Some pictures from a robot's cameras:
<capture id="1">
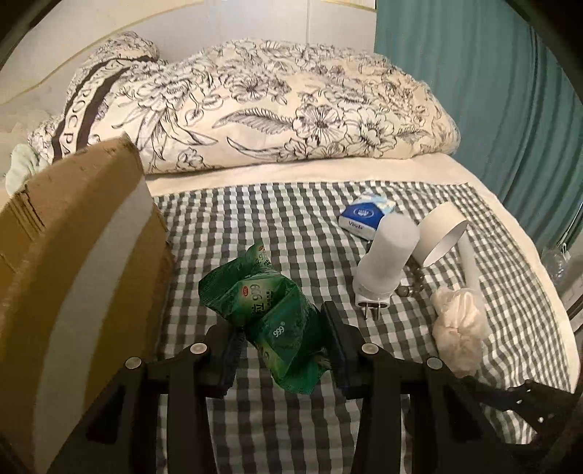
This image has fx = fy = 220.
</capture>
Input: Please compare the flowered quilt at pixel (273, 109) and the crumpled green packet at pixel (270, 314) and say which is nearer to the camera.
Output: crumpled green packet
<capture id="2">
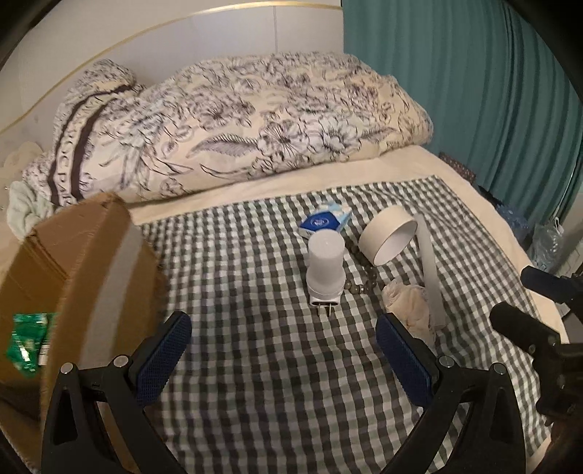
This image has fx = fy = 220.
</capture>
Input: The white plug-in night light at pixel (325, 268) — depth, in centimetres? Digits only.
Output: 20
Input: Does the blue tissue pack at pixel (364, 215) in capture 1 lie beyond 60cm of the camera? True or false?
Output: false
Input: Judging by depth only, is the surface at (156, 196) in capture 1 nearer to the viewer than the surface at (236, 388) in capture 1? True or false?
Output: false
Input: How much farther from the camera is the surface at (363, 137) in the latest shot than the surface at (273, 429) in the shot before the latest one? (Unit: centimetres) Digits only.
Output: 32
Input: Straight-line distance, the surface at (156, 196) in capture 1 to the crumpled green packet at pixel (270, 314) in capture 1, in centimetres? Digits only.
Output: 33
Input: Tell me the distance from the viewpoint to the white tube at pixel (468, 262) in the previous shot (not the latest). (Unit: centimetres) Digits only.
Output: 22
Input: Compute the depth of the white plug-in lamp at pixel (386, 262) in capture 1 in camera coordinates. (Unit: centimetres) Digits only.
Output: 16
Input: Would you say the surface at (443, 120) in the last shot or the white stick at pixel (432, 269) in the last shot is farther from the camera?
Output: surface at (443, 120) in the last shot
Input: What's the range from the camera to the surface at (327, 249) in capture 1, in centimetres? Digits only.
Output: 25
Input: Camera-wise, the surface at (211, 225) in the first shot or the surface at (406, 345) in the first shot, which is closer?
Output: surface at (406, 345) in the first shot
